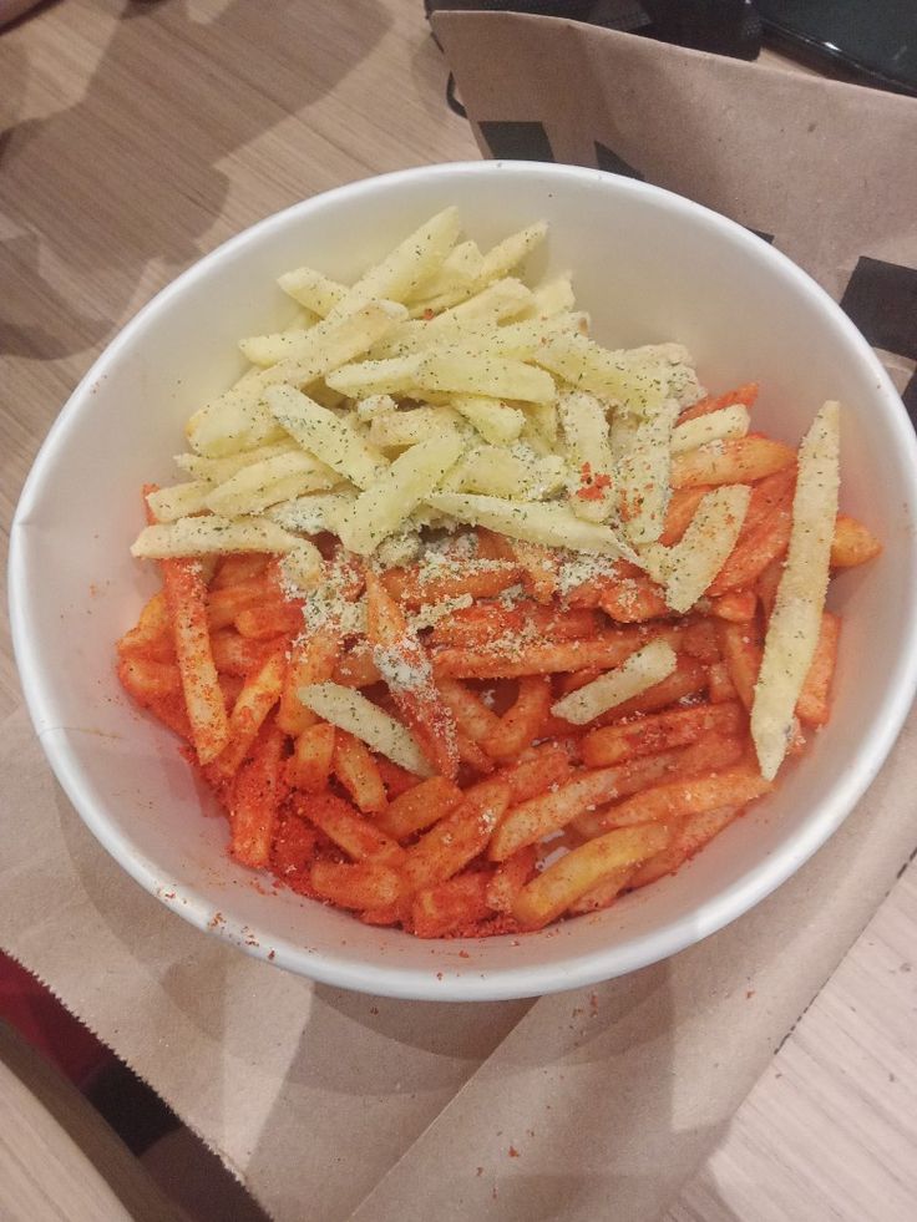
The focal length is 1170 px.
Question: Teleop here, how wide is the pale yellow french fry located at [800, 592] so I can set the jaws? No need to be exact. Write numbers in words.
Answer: nine millimetres

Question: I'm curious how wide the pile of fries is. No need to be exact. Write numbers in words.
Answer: one hundred forty millimetres

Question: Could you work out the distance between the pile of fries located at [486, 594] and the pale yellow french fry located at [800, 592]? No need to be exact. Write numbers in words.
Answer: sixty-one millimetres

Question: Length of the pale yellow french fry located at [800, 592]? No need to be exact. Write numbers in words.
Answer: seventy-three millimetres

